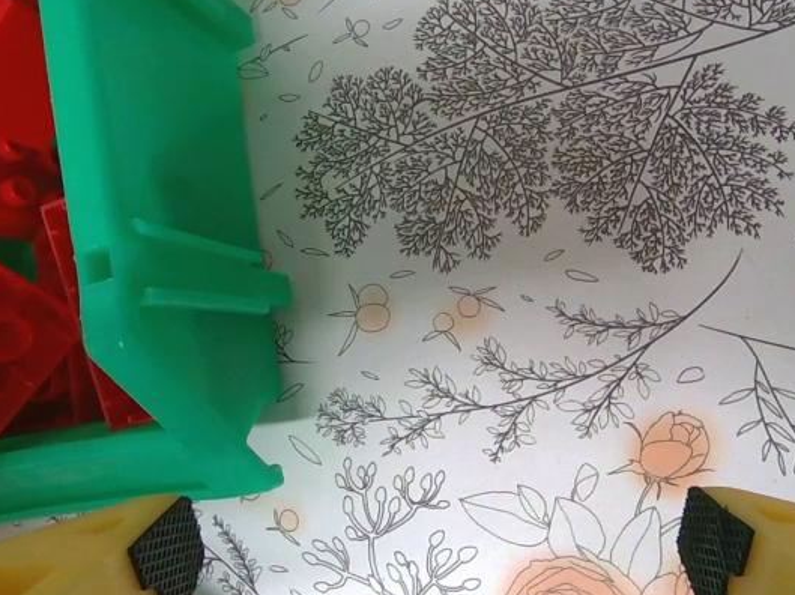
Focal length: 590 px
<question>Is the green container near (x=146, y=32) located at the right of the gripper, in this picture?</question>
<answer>no</answer>
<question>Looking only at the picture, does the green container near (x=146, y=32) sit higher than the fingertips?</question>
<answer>yes</answer>
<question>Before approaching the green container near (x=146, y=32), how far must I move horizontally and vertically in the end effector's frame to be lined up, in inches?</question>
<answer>left: 2.9, up: 2.8</answer>
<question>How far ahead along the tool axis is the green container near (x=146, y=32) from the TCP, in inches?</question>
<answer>3.6</answer>
